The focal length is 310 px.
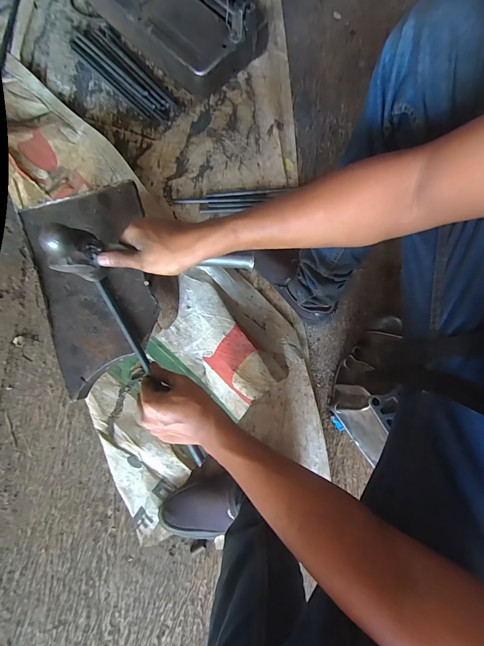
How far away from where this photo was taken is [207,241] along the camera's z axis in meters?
0.34

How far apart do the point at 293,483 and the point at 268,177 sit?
68.9 cm

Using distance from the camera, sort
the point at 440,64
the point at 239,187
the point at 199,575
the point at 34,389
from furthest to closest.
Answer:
1. the point at 239,187
2. the point at 34,389
3. the point at 199,575
4. the point at 440,64

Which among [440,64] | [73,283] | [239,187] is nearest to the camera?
[440,64]

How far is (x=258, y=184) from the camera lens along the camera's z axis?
30.13 inches

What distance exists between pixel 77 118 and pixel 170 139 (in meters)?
0.23

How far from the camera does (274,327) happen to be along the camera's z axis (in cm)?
68.3

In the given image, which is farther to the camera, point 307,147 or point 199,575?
point 307,147

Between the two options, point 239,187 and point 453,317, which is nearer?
point 453,317

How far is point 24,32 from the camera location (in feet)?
2.69

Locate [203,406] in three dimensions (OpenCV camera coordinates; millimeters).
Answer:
(-48, 102, 383)

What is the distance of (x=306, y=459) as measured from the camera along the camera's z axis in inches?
24.91

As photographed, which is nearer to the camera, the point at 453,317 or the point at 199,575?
the point at 453,317

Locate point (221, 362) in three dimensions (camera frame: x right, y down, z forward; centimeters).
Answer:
(-4.1, 8.1, 63.3)

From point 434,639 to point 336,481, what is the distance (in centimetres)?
46.1

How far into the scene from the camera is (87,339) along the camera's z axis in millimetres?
457

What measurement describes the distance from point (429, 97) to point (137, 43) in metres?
0.88

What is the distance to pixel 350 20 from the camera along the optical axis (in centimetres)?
86.7

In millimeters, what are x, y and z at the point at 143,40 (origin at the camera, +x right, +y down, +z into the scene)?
(-256, -736, 812)

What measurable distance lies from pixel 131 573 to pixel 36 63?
1214 millimetres

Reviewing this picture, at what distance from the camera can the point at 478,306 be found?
12.79 inches

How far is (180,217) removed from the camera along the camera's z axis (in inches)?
29.21

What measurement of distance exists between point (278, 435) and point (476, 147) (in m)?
0.56
